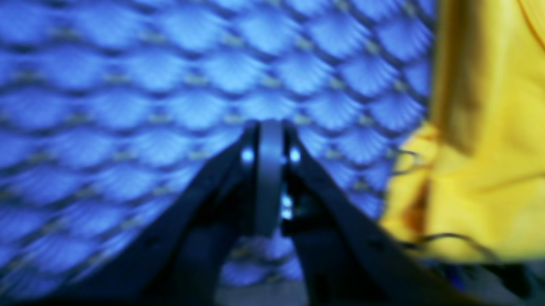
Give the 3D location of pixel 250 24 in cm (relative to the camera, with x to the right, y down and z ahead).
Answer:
(-1.1, -6.5, 14.1)

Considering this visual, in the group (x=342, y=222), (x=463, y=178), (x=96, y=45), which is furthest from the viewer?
(x=463, y=178)

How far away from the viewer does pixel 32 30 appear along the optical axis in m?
0.12

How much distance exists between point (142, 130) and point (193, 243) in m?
0.10

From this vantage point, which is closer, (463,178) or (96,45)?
(96,45)

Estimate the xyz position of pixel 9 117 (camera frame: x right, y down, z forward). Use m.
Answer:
(-0.128, -0.017, 0.131)

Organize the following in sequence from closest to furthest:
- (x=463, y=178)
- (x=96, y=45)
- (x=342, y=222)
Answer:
(x=342, y=222), (x=96, y=45), (x=463, y=178)

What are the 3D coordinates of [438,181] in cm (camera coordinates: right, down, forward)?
(9.6, 1.7, 16.6)

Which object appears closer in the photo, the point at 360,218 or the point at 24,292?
the point at 360,218

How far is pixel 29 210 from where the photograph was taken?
0.462 feet

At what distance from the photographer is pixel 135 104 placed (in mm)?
139

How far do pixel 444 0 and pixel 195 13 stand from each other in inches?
5.21

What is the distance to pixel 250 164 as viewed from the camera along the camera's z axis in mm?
99

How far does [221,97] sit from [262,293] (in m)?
0.12

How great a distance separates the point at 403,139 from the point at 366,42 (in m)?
0.06

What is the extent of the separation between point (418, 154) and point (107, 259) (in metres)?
0.19

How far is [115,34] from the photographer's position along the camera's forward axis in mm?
131

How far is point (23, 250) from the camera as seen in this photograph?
0.473ft

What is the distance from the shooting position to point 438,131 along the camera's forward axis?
0.17m

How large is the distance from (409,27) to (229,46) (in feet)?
0.32

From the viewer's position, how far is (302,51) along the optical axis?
0.15 meters

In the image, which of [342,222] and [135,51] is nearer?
[342,222]

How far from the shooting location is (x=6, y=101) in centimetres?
12.9
